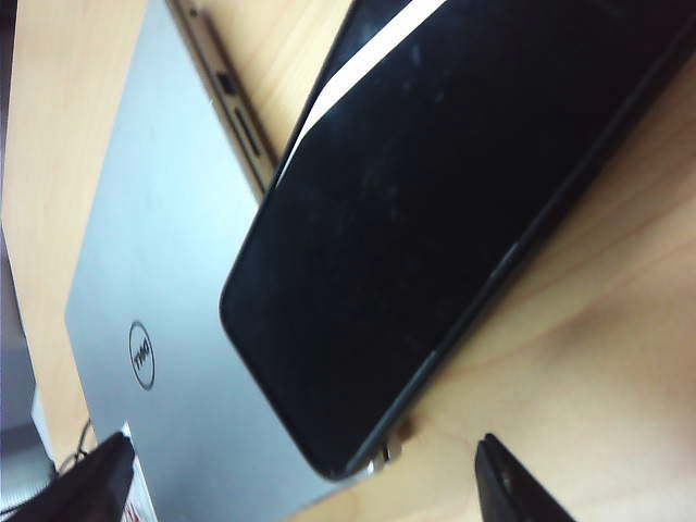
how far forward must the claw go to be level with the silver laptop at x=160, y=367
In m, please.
Roughly 0.140 m.
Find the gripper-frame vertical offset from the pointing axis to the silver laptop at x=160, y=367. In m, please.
It's 0.114 m down in the gripper's frame.
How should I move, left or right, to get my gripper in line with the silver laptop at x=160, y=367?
Easy: left.
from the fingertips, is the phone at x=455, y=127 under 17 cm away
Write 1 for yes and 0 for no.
1
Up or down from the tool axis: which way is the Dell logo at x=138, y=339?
Move down.
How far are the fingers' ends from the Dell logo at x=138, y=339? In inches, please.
My estimate: 9.3 in.
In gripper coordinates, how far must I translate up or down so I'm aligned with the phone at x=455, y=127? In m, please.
You'd move 0.045 m up.
